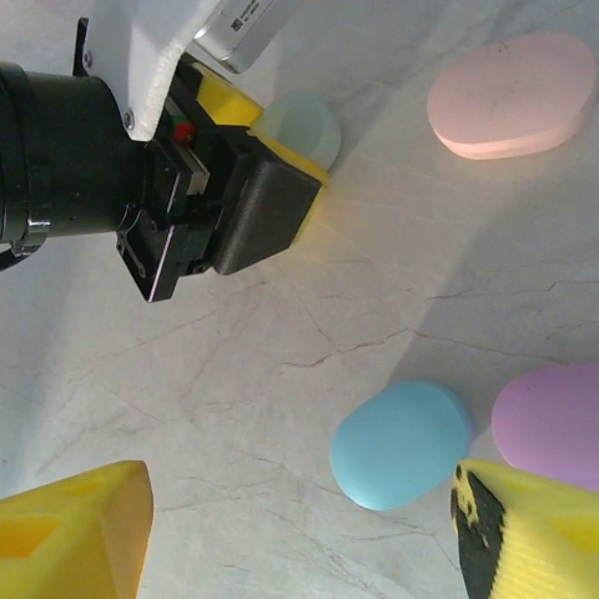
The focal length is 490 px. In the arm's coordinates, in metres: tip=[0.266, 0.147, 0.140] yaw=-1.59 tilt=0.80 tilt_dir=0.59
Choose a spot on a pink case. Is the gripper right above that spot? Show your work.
Pink case: pixel (511, 94)
Where the gripper would land: (448, 434)
Error right in the picture ≈ 0.034 m
Error up in the picture ≈ 0.125 m
Picture right, in the arm's axes = (cos(yaw), sin(yaw)) = (cos(-1.59), sin(-1.59)) = (-0.019, -1.000)
Picture up, in the arm's axes = (-sin(yaw), cos(yaw)) = (1.000, -0.019)
Move = error right × picture right + error up × picture up = 0.034 × (-0.019, -1.000) + 0.125 × (1.000, -0.019) = (0.124, -0.036) m
New position = tip + move = (0.266, 0.147) + (0.124, -0.036) = (0.390, 0.111) m
Distance to move = √(0.124² + (-0.036)²) = 0.129 m
Lined up (within 0.02 m)? 0.129 ≥ 0.02, so no
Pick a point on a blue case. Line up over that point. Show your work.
Blue case: pixel (401, 442)
Where the gripper would land: (448, 434)
Error right in the picture ≈ -0.019 m
Error up in the picture ≈ -0.003 m
Picture right, in the arm's axes = (cos(yaw), sin(yaw)) = (cos(-1.59), sin(-1.59)) = (-0.019, -1.000)
Picture up, in the arm's axes = (-sin(yaw), cos(yaw)) = (1.000, -0.019)
Move = error right × picture right + error up × picture up = -0.019 × (-0.019, -1.000) + (-0.003) × (1.000, -0.019) = (-0.003, 0.019) m
New position = tip + move = (0.266, 0.147) + (-0.003, 0.019) = (0.263, 0.166) m
Distance to move = √((-0.003)² + 0.019²) = 0.019 m
Lined up to begin with (within 0.02 m)? 0.019 < 0.02, so yes
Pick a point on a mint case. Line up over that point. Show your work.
Mint case: pixel (301, 125)
Where the gripper would land: (448, 434)
Error right in the picture ≈ -0.057 m
Error up in the picture ≈ 0.140 m
Picture right, in the arm's axes = (cos(yaw), sin(yaw)) = (cos(-1.59), sin(-1.59)) = (-0.019, -1.000)
Picture up, in the arm's axes = (-sin(yaw), cos(yaw)) = (1.000, -0.019)
Move = error right × picture right + error up × picture up = -0.057 × (-0.019, -1.000) + 0.140 × (1.000, -0.019) = (0.141, 0.054) m
New position = tip + move = (0.266, 0.147) + (0.141, 0.054) = (0.407, 0.201) m
Distance to move = √(0.141² + 0.054²) = 0.151 m
Lined up to begin with (within 0.02 m)? 0.151 ≥ 0.02, so no
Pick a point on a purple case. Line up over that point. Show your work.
Purple case: pixel (598, 426)
Where the gripper would land: (448, 434)
Error right in the picture ≈ 0.050 m
Error up in the picture ≈ 0.006 m
Picture right, in the arm's axes = (cos(yaw), sin(yaw)) = (cos(-1.59), sin(-1.59)) = (-0.019, -1.000)
Picture up, in the arm's axes = (-sin(yaw), cos(yaw)) = (1.000, -0.019)
Move = error right × picture right + error up × picture up = 0.050 × (-0.019, -1.000) + 0.006 × (1.000, -0.019) = (0.005, -0.050) m
New position = tip + move = (0.266, 0.147) + (0.005, -0.050) = (0.271, 0.097) m
Distance to move = √(0.005² + (-0.050)²) = 0.050 m
Lined up to begin with (within 0.02 m)? 0.050 ≥ 0.02, so no
